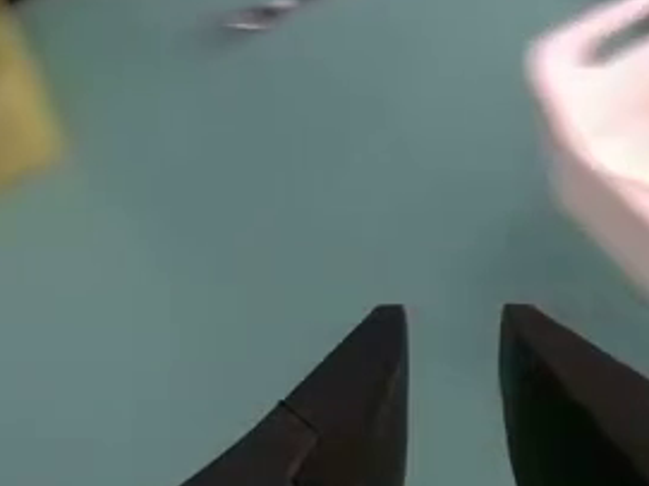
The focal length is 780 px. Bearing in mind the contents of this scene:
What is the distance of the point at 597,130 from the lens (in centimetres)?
38.8

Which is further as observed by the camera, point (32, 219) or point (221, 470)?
point (32, 219)

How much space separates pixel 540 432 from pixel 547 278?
281 mm

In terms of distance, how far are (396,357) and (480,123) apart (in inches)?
14.02

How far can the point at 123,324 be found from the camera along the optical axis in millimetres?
388

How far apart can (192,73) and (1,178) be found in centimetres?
12.9

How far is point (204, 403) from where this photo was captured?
1.156 ft

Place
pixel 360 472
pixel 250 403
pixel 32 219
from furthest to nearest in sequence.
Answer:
pixel 32 219, pixel 250 403, pixel 360 472

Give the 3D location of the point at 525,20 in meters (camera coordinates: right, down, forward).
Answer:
(0.126, -0.139, 0.472)

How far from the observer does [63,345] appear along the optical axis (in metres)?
0.386

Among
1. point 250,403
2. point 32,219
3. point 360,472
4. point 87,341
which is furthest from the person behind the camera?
point 32,219

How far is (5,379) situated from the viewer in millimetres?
381

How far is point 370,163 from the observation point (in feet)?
1.385

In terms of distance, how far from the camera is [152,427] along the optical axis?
0.350 m

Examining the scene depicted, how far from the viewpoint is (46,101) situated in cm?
51.0

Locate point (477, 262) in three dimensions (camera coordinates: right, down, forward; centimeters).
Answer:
(7.4, 0.9, 37.0)

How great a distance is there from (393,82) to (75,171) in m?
0.192

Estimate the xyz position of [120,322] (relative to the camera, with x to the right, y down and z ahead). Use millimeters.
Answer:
(-97, 38, 389)

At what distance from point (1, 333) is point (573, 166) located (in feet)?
0.939

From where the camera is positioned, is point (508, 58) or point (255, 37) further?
point (255, 37)

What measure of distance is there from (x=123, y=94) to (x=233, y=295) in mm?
184

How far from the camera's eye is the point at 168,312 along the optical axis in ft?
1.268

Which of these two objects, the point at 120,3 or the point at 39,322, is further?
the point at 120,3
